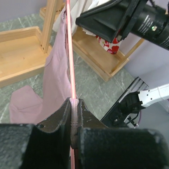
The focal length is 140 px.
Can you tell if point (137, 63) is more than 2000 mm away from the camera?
No.

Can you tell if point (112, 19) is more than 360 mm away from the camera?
No.

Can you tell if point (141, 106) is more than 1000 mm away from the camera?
No.

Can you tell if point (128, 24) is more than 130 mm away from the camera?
Yes.

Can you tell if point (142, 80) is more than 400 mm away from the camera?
Yes.

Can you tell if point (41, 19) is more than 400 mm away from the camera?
Yes.

